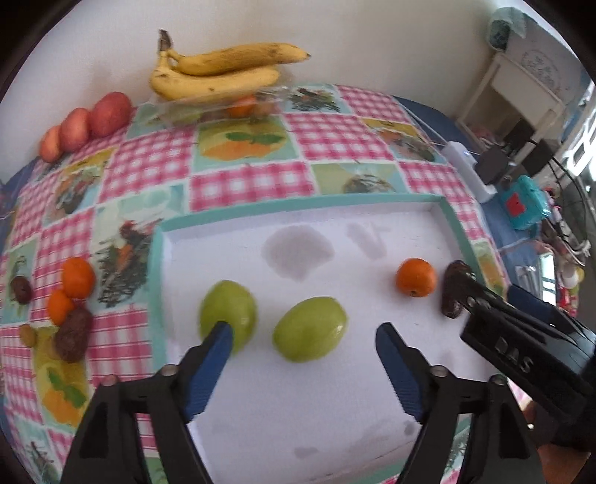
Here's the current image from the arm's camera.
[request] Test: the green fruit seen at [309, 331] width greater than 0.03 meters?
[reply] yes
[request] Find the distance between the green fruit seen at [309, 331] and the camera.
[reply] 0.135 meters
